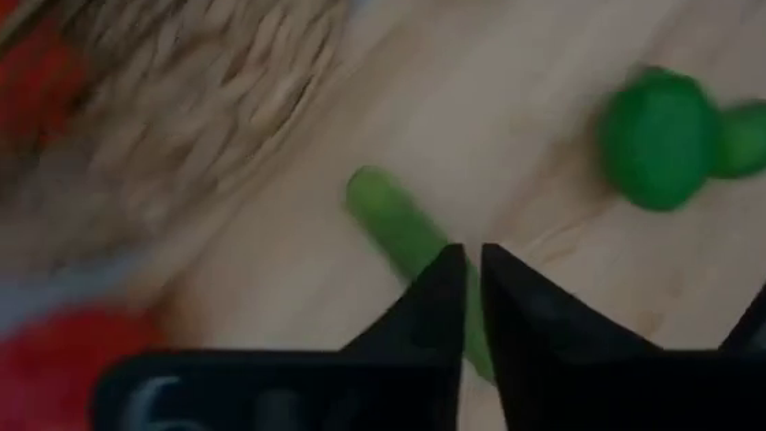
> After a pan to centre the round green fruit located at (x=659, y=121) that stops halfway, on which side of centre does the round green fruit located at (x=659, y=121) remain, right or left?
right
> The round green fruit located at (x=659, y=121) would end up on which side, left or right, if the picture were turned through 180°?
left
